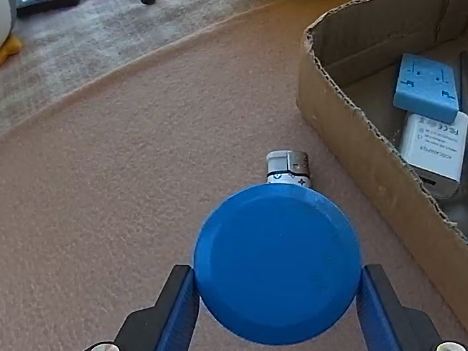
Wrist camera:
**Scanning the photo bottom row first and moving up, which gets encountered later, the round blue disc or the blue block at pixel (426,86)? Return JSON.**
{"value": "the blue block"}

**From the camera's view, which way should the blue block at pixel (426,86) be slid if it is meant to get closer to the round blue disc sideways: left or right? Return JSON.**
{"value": "left"}

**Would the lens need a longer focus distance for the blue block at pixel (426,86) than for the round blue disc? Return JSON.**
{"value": "yes"}

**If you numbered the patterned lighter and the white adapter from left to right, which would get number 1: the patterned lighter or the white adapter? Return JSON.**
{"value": "the patterned lighter"}

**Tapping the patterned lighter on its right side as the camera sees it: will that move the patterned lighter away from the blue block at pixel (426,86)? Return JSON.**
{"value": "yes"}

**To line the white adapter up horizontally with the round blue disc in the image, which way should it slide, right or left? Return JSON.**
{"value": "left"}

